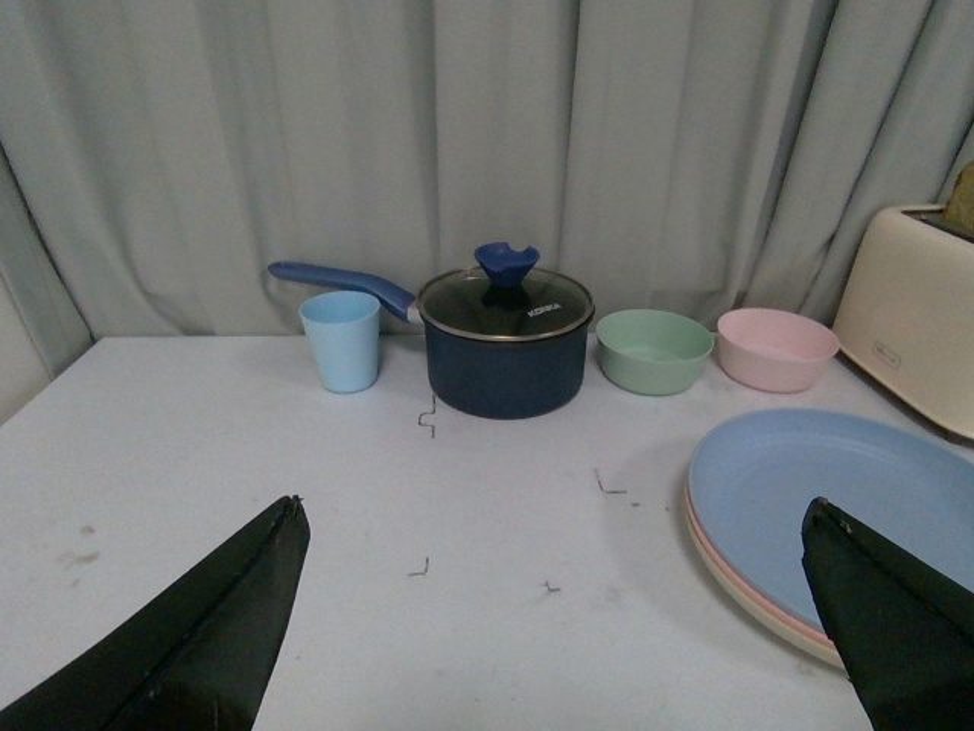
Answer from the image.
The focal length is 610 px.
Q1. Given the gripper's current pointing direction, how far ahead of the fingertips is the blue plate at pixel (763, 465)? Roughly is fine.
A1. 0.31 m forward.

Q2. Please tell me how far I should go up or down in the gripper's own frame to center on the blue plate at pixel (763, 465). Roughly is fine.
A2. 0.24 m down.

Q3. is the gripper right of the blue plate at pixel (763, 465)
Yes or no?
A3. no

